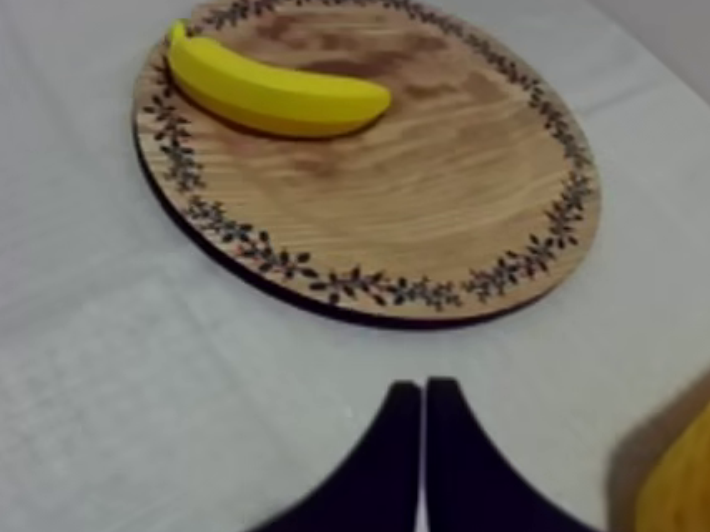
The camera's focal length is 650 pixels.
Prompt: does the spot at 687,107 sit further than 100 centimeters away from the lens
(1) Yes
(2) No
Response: (2)

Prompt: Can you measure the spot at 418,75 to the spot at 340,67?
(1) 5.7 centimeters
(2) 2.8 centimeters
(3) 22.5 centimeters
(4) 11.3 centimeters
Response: (1)

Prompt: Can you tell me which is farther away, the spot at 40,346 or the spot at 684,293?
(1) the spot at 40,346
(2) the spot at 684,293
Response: (2)

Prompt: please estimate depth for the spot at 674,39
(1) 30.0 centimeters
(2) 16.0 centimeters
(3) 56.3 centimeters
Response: (3)

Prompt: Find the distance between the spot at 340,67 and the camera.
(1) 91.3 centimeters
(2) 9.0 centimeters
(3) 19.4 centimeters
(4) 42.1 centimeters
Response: (4)

